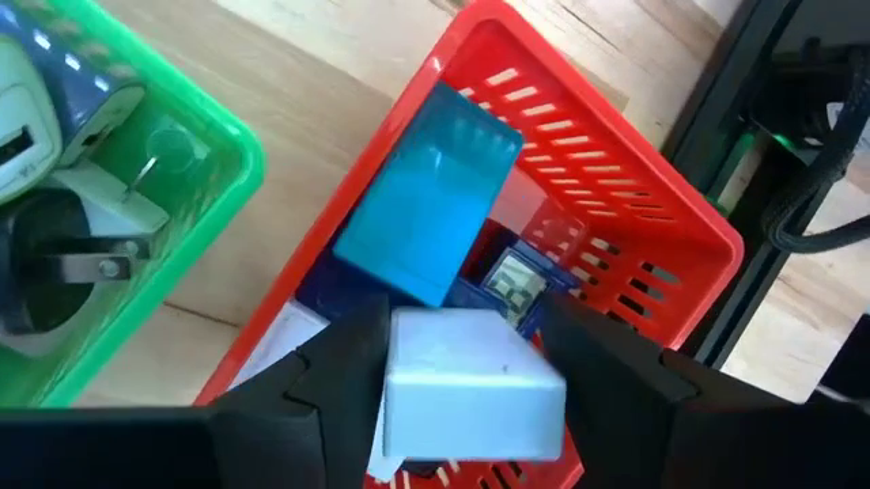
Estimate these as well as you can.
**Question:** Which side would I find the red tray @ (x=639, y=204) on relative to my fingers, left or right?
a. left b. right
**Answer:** b.

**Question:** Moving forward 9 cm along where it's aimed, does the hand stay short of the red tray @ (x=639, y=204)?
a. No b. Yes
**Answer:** a.

